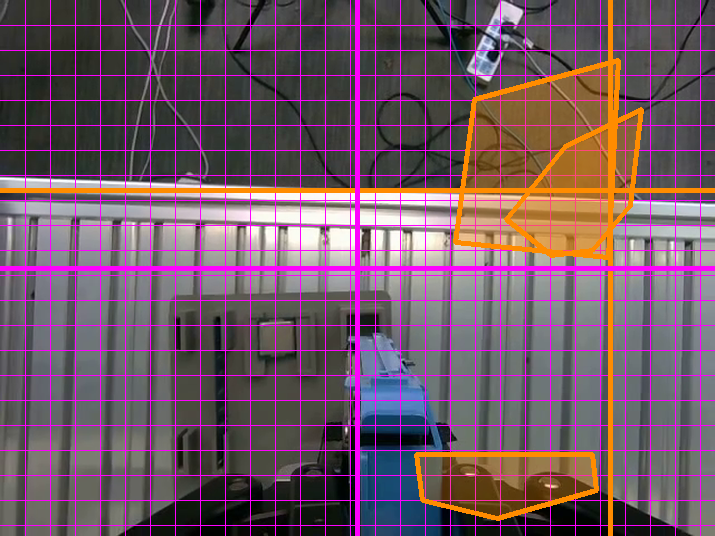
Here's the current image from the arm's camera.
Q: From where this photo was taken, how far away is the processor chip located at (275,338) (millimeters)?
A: 406 mm
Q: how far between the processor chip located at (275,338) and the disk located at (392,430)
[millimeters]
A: 296 mm
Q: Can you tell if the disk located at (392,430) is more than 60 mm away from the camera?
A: Yes
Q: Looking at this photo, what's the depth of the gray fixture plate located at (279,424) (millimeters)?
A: 413 mm
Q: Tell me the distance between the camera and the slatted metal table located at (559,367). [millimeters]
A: 431 mm
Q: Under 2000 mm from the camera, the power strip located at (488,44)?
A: Yes
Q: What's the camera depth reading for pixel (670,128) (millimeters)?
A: 1316 mm
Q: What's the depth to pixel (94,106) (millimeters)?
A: 1271 mm
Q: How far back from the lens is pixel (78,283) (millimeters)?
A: 422 mm
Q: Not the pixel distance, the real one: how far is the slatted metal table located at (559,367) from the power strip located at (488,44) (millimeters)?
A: 1143 mm
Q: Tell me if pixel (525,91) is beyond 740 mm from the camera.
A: Yes
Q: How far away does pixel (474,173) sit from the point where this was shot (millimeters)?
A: 1285 mm
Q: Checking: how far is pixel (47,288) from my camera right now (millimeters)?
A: 421 mm
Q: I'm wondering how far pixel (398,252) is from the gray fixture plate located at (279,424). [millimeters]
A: 197 mm
